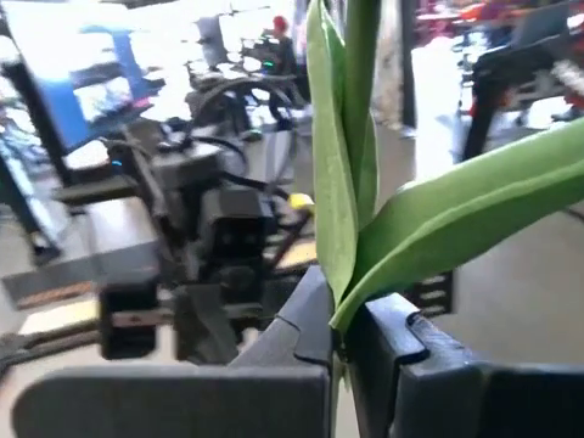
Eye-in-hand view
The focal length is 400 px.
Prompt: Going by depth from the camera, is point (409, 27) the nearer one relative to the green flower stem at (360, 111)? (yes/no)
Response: No.

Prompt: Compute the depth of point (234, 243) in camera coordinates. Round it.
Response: The depth is 12 inches.

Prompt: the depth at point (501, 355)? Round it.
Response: It's 61 inches away.

